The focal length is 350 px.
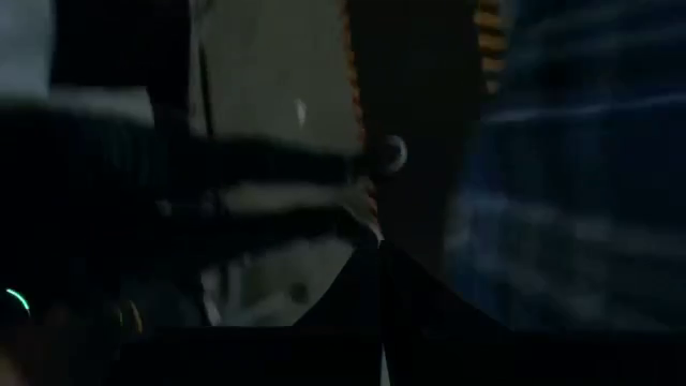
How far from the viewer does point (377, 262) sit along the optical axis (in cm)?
8.9

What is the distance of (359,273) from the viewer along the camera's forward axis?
80mm

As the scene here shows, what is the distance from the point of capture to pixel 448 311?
0.064m
